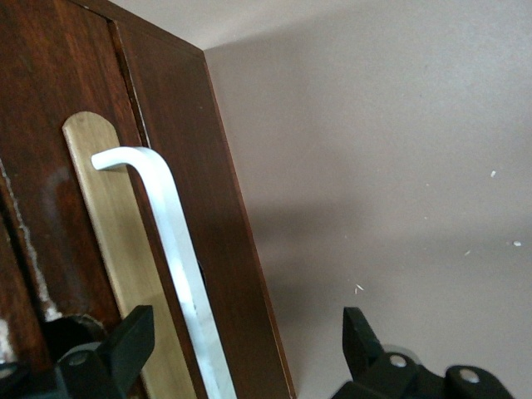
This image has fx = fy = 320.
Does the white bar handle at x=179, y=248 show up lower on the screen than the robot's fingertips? no
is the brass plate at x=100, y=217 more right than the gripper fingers no
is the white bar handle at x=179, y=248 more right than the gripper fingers no
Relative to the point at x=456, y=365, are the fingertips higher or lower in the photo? higher
